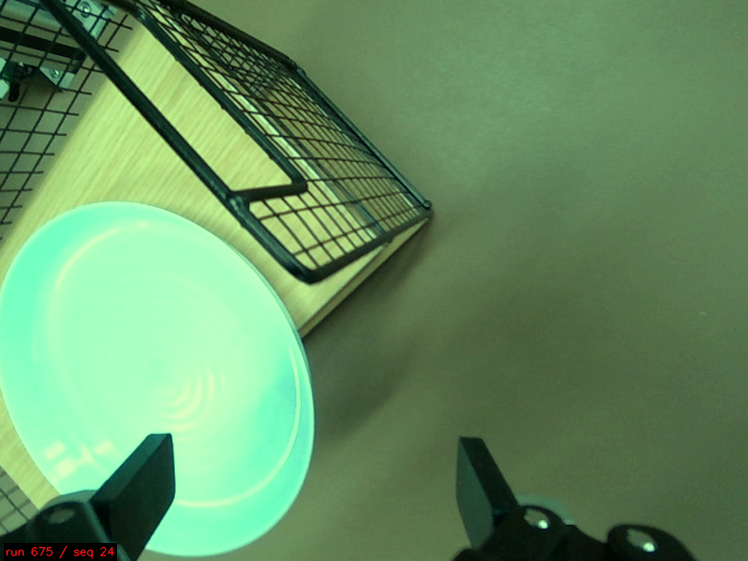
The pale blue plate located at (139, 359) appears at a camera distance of 9.9 inches.
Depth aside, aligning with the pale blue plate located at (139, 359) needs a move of 3.9 inches left and 0.2 inches up.
